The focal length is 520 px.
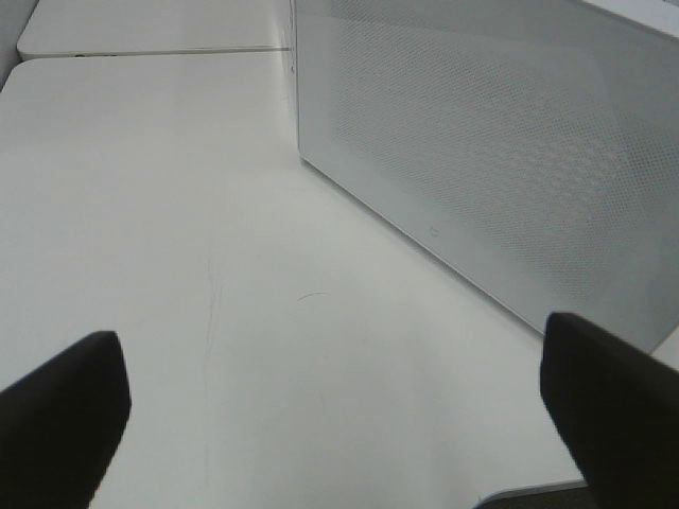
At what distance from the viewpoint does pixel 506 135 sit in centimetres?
34.3

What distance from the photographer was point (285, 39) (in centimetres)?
73.4

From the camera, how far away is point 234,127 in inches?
23.62

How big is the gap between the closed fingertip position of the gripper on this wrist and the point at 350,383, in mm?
290

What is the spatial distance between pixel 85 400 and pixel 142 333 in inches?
13.33

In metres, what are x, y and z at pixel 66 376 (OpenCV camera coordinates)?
(-0.049, 0.027, 0.096)

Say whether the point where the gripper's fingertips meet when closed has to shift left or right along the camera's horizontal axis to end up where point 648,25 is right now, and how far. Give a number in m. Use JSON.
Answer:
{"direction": "right", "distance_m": 0.147}

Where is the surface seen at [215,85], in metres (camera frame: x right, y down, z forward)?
(-0.151, -0.182, 0.653)

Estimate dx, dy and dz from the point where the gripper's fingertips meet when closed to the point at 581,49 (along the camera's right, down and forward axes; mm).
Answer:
(129, -128, 159)

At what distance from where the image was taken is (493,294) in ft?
1.453

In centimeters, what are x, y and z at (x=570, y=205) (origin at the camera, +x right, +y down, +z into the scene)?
(14.8, -1.7, 33.5)

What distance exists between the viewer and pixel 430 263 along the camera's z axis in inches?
18.81

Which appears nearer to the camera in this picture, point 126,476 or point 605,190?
point 605,190

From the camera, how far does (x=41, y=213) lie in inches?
19.73

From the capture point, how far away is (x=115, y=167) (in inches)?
21.60

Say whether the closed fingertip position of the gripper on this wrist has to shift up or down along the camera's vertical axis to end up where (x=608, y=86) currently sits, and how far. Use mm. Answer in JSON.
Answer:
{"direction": "up", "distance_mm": 108}

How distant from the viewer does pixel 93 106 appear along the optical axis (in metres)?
0.615

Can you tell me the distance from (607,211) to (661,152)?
0.052 meters

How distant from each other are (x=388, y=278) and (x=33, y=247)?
31.9 cm

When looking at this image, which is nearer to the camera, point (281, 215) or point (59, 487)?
point (59, 487)

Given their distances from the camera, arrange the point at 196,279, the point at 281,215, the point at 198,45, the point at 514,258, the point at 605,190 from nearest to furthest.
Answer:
the point at 605,190
the point at 514,258
the point at 196,279
the point at 281,215
the point at 198,45

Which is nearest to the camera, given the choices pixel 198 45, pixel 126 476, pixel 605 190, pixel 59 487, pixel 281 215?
pixel 59 487

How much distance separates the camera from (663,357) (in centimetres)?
42.4

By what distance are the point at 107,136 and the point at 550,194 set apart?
1.526ft

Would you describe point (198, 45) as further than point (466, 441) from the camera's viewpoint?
Yes

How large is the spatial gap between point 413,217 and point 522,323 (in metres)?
0.128

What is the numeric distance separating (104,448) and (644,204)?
29.6cm
